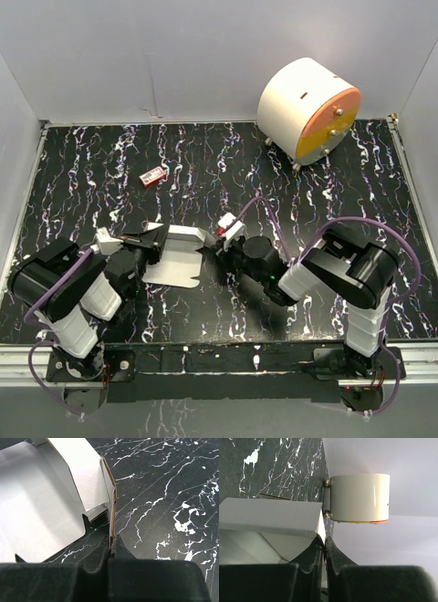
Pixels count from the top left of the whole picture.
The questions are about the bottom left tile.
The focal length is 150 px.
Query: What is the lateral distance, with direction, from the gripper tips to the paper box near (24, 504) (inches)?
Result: Left 4.0in
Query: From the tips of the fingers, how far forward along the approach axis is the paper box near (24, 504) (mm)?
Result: 44mm
